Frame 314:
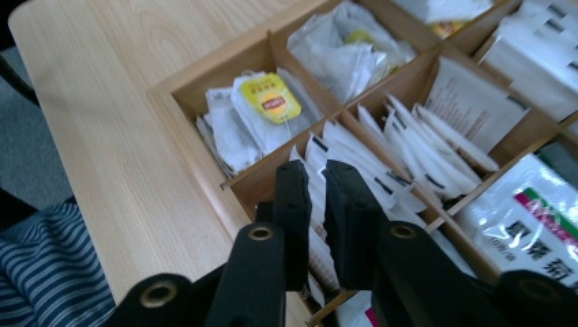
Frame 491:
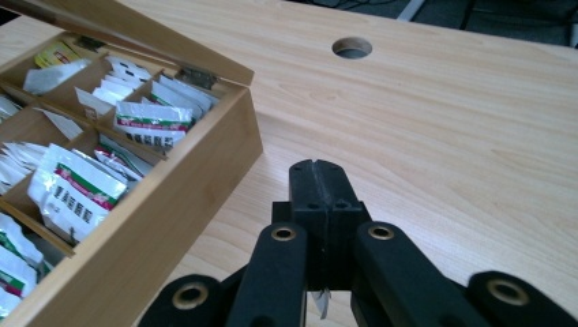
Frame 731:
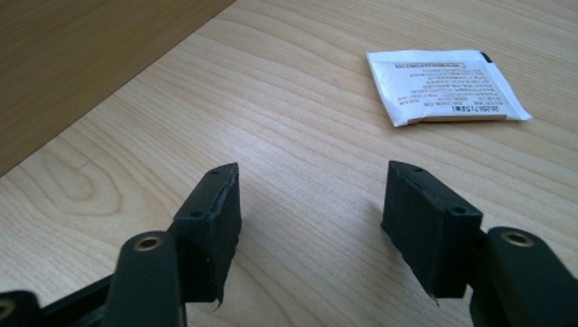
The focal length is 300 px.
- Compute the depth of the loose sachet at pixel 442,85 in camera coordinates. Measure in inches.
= 5.2
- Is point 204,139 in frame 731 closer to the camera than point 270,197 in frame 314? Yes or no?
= yes
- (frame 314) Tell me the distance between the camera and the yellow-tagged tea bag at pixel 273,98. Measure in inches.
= 6.8
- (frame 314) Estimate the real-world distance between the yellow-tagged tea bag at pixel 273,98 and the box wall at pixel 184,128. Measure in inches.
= 2.1
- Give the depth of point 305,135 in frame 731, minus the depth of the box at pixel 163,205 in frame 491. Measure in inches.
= -2.2
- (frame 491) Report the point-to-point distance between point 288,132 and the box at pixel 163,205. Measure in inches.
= 5.7
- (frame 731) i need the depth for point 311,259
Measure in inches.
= 4.0
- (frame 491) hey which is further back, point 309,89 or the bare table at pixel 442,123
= point 309,89
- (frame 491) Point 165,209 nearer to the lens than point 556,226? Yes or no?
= yes
